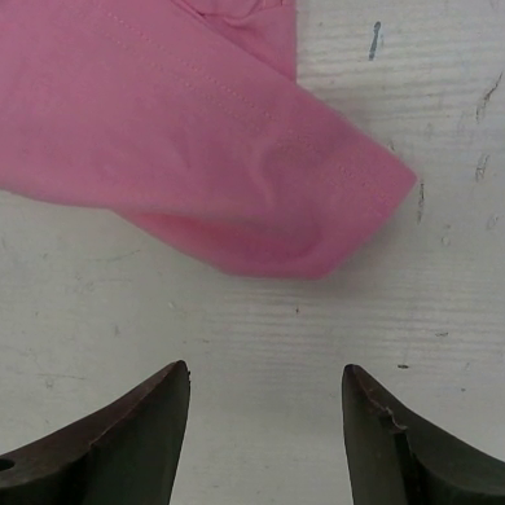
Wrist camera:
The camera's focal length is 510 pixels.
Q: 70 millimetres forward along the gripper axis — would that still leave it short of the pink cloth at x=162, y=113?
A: Yes
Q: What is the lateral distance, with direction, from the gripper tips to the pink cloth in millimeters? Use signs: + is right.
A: -41
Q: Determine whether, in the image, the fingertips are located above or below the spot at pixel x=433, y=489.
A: Above
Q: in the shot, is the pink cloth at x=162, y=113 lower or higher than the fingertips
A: Higher
